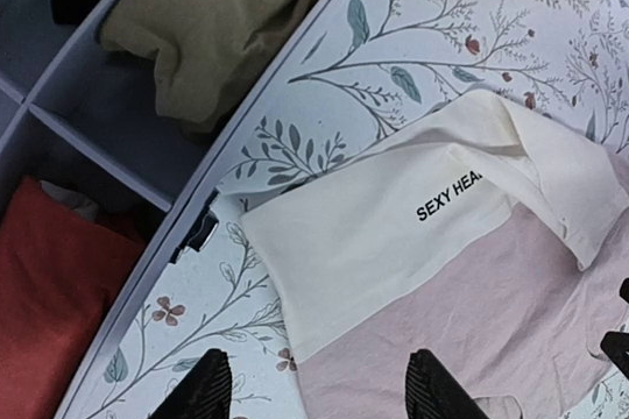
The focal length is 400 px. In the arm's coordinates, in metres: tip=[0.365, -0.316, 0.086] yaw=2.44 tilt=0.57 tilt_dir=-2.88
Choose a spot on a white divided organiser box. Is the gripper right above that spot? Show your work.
White divided organiser box: at (46, 104)
Spot straight below the gripper: (257, 286)
Error right in the image ≈ -0.079 m
Error up in the image ≈ 0.073 m
Image right, in the arm's axes = (cos(yaw), sin(yaw)) = (cos(2.44), sin(2.44)) = (-0.764, 0.645)
Image up, in the arm's axes = (-sin(yaw), cos(yaw)) = (-0.645, -0.764)
Move = error right × image right + error up × image up = -0.079 × (-0.764, 0.645) + 0.073 × (-0.645, -0.764) = (0.013, -0.107) m
New position = tip + move = (0.365, -0.316) + (0.013, -0.107) = (0.378, -0.423) m
Length of the move = √(0.013² + (-0.107)²) = 0.108 m
Lined up (within 0.02 m)? 0.108 ≥ 0.02, so no
